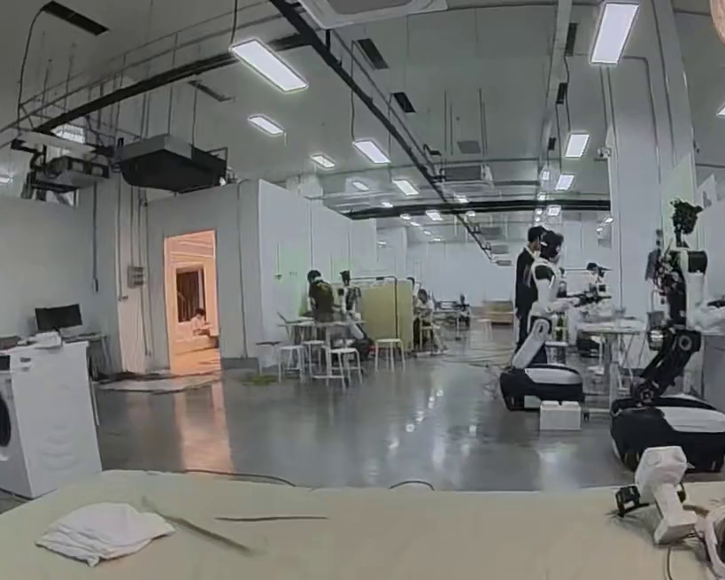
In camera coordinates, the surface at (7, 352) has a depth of 94 in.
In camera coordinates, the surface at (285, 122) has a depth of 345 in.
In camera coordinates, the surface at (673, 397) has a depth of 103 in.
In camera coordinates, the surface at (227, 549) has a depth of 35 in.
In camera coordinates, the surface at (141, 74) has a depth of 298 in.
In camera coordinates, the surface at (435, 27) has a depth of 279 in.
